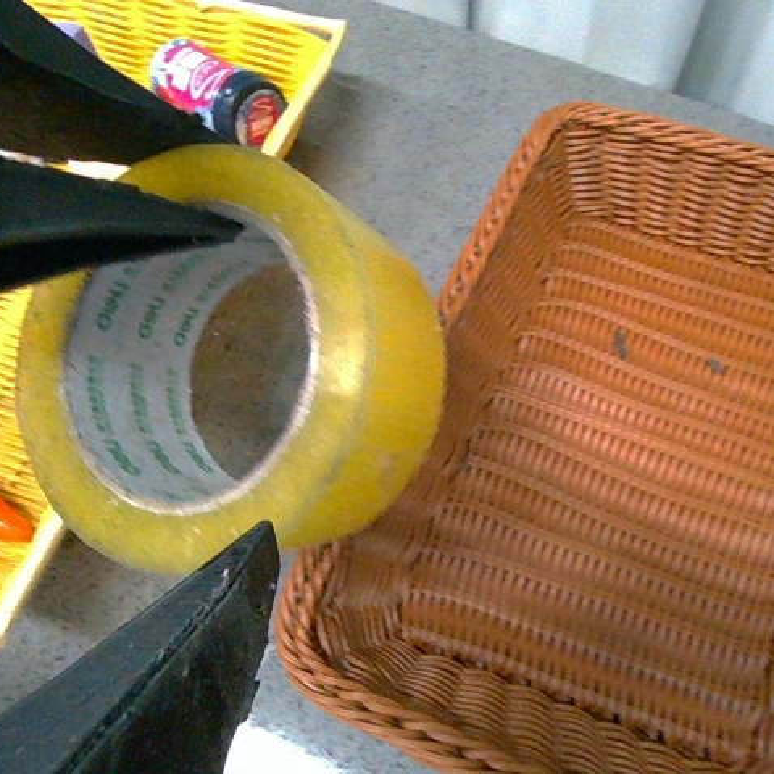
how much further does the gripper need to advance to be level with the basket at (671, 453)
I need it in millimeters. No need to be exact.
Answer: About 200 millimetres.
Are the gripper fingertips closer than 100 millimetres to the tape at (237, 371)? Yes or no?
Answer: No.
left/right distance from the fingertips to the basket at (671, 453)
I need it in millimeters. No need to be exact.
Answer: Right 92 millimetres.
